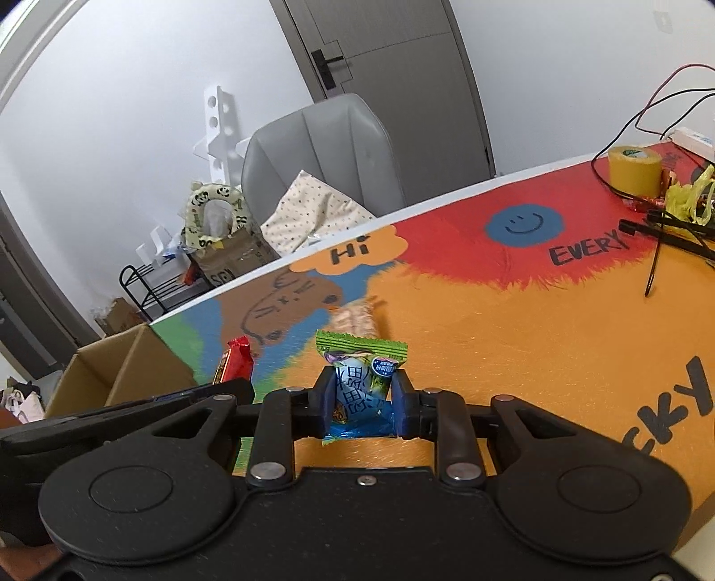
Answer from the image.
> Can you tell how far the spot at column 319, row 113 is from the camera? Round it.
Roughly 87 centimetres from the viewpoint.
> Could you estimate how far the spot at column 135, row 284 is from the camera? Round it.
The camera is 195 centimetres from the spot at column 135, row 284.
> Work out how far the spot at column 574, row 178 is from the camera's viewpoint. Round it.
38 centimetres.
> Which is nearer to us in this shot, the spot at column 295, row 56 or the spot at column 569, row 297?
The closer one is the spot at column 569, row 297.
> Say the depth of the spot at column 443, row 50. Round it.
138 centimetres or so.
